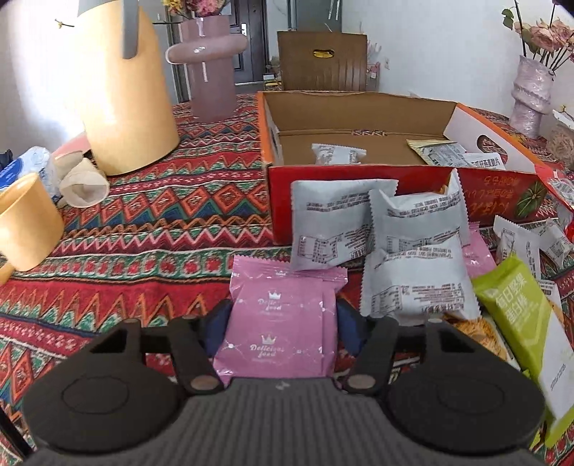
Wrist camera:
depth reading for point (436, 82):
106.2 cm
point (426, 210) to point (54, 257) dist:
34.3 cm
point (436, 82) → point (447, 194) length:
139.1 cm
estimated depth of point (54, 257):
20.7 cm
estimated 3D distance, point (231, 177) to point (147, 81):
17.6 cm
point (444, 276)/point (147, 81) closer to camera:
Point (444, 276)
